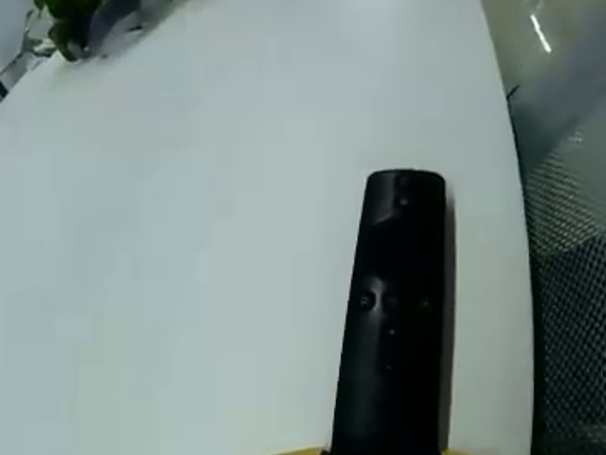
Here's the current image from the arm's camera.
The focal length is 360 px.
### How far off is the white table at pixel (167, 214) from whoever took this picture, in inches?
8.3

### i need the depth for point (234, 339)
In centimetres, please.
15.6

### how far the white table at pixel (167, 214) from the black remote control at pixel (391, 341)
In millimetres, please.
158

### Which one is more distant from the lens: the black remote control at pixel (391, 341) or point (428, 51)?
point (428, 51)

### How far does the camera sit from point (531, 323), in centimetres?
12.4

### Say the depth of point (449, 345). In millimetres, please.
130

